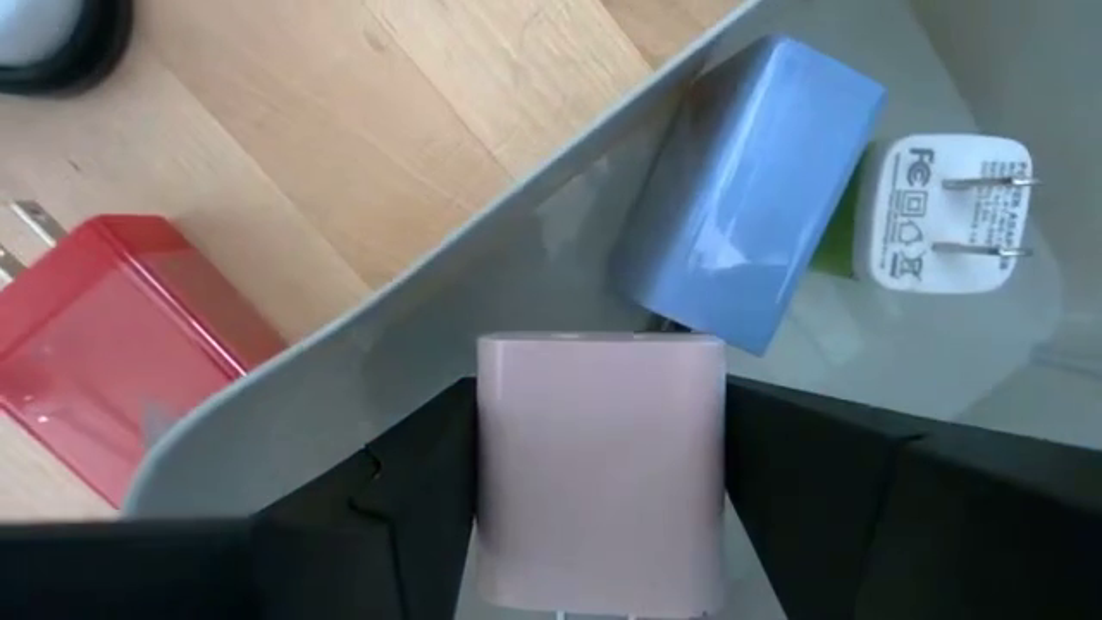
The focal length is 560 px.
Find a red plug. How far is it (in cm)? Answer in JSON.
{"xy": [104, 352], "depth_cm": 11.9}
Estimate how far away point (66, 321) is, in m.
0.12
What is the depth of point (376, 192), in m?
0.14
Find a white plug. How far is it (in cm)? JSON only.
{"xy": [947, 212], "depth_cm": 10.5}
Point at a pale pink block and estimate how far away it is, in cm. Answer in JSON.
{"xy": [601, 465], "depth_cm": 8.1}
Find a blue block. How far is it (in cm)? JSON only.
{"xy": [744, 179], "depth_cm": 10.4}
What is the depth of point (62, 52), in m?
0.13
